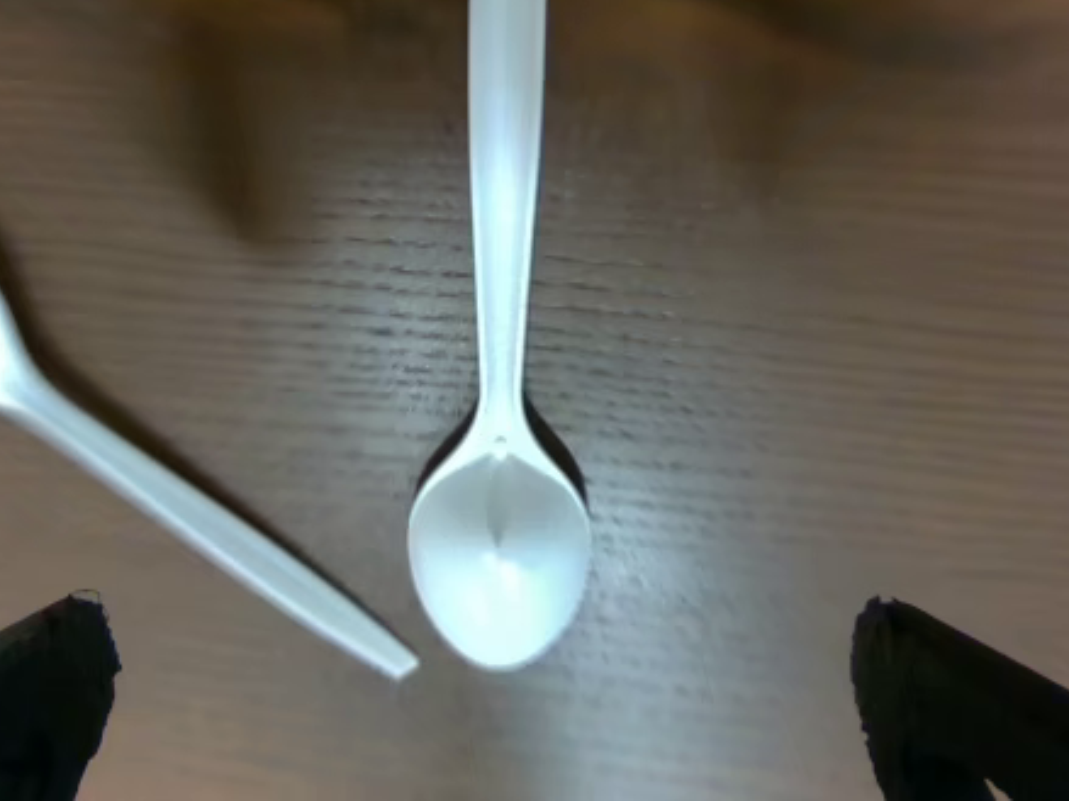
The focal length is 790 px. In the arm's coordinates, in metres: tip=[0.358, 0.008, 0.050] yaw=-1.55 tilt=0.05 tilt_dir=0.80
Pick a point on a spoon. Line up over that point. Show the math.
Spoon: at (497, 522)
Going straight down, the gripper lands at: (481, 416)
Error right in the image ≈ 0.005 m
Error up in the image ≈ -0.021 m
Image right, in the arm's axes = (cos(yaw), sin(yaw)) = (cos(-1.55), sin(-1.55)) = (0.021, -1.000)
Image up, in the arm's axes = (-sin(yaw), cos(yaw)) = (1.000, 0.021)
Move = error right × image right + error up × image up = 0.005 × (0.021, -1.000) + (-0.021) × (1.000, 0.021) = (-0.021, -0.005) m
New position = tip + move = (0.358, 0.008) + (-0.021, -0.005) = (0.337, 0.003) m
Distance to move = √((-0.021)² + (-0.005)²) = 0.022 m
Lined up before the move (within 0.02 m)? 0.022 ≥ 0.02, so no
